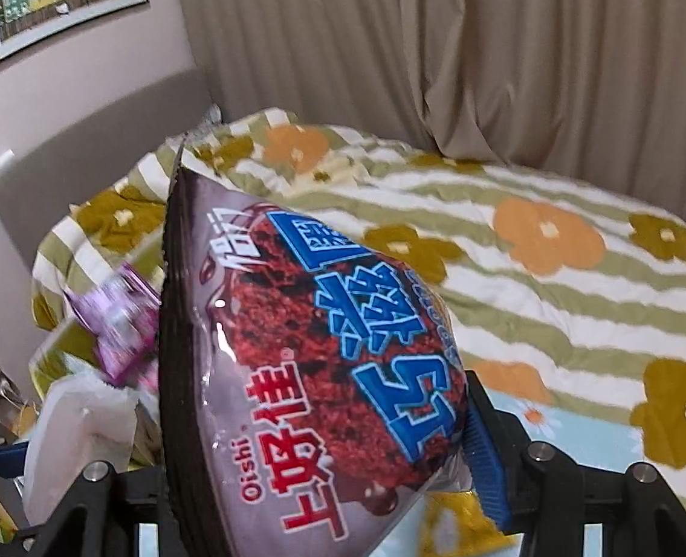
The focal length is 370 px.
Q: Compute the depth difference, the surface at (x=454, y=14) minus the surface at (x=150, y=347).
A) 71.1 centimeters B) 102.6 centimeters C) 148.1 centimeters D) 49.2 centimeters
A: D
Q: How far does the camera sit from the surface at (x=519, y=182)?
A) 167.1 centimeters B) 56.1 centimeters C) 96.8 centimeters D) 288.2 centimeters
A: C
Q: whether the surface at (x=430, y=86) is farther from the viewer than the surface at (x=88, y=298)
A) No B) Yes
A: B
